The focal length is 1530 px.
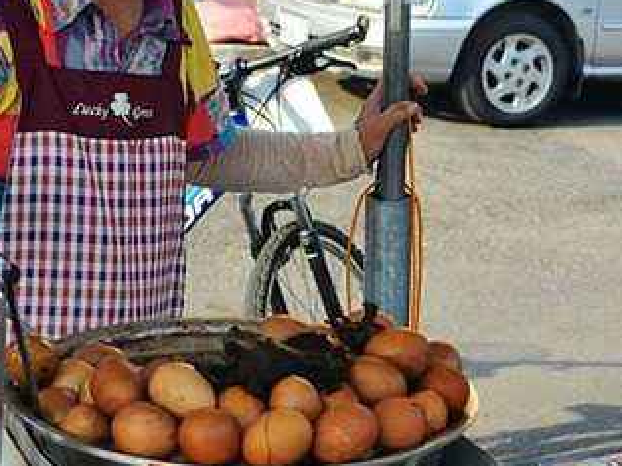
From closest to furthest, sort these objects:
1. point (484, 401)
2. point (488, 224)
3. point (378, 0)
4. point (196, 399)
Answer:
point (196, 399) < point (484, 401) < point (488, 224) < point (378, 0)

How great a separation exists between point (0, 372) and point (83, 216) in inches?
21.8

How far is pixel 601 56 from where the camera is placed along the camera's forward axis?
9900 mm

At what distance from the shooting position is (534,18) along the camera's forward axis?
9.65 m

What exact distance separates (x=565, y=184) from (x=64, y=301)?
6.33 m

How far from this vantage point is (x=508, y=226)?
741 cm

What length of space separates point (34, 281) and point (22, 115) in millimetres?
246

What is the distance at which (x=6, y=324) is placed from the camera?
1.66 meters

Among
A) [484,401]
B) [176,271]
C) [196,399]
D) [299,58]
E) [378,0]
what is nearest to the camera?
[196,399]

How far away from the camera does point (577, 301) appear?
6.41 m

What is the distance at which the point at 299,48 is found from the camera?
4419 mm

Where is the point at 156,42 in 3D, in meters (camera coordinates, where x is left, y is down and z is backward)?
(0.23, -0.28, -2.25)

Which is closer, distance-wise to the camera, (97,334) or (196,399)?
(196,399)

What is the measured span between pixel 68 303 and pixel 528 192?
6.05m

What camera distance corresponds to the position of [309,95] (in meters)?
4.44

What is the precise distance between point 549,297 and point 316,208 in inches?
55.7

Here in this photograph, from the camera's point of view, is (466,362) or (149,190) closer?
(149,190)

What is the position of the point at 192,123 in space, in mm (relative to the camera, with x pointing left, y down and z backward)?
(182, -169, -2352)

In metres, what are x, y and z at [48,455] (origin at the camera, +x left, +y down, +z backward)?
(0.27, 0.23, -1.60)

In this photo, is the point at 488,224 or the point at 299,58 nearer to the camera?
the point at 299,58

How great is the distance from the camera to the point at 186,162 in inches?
94.8

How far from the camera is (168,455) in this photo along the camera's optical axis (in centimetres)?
153

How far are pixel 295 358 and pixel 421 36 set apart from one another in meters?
7.73
